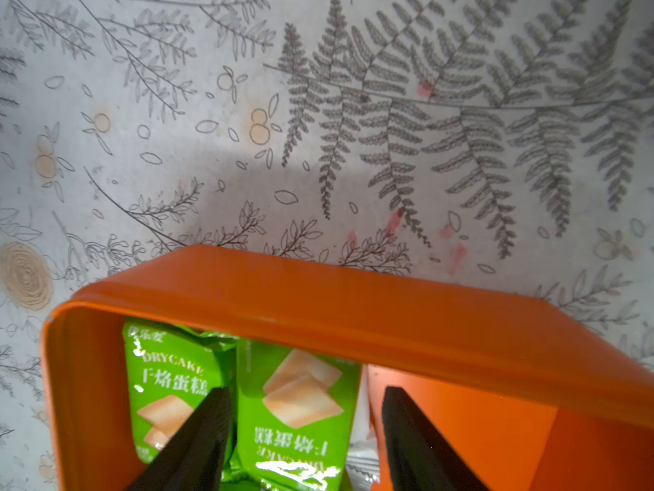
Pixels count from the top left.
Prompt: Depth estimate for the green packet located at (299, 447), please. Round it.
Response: 10 cm.

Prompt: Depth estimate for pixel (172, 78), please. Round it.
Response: 11 cm.

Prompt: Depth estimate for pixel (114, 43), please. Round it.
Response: 11 cm.

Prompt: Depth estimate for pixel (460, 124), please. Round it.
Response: 11 cm.

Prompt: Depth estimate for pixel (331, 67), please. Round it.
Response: 11 cm.

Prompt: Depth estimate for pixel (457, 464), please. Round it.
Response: 6 cm.

